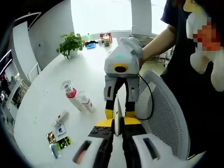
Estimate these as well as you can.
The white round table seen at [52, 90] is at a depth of 433 mm.
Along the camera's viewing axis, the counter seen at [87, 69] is 572 mm out.
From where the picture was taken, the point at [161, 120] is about 189 mm away.
